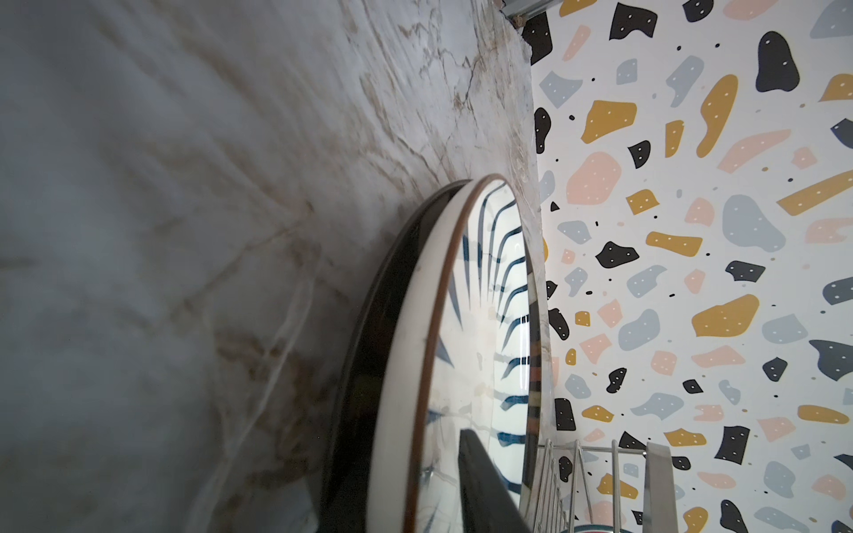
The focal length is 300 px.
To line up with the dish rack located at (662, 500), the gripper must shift right.
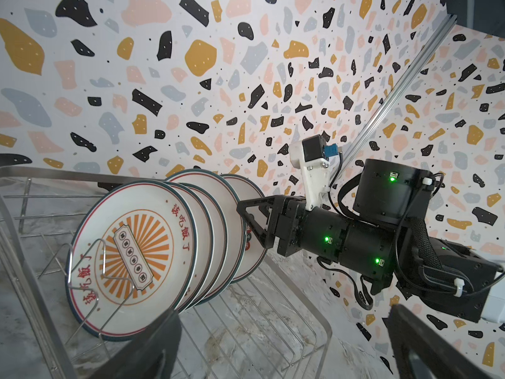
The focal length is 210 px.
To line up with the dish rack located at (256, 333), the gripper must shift left.
